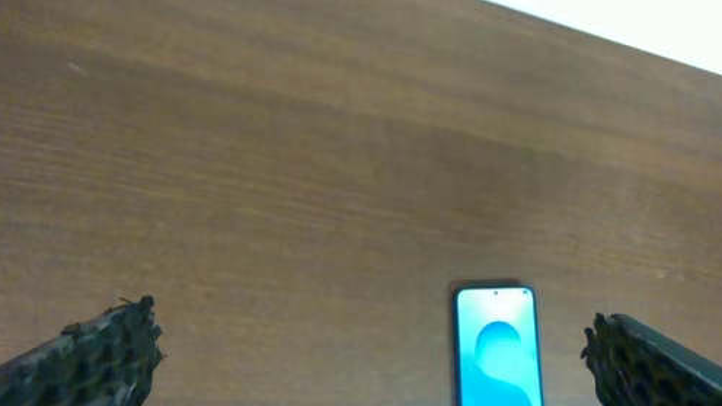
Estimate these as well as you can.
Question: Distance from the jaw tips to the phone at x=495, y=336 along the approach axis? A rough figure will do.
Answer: ~22 cm.

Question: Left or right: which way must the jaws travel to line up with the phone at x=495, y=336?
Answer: Right.

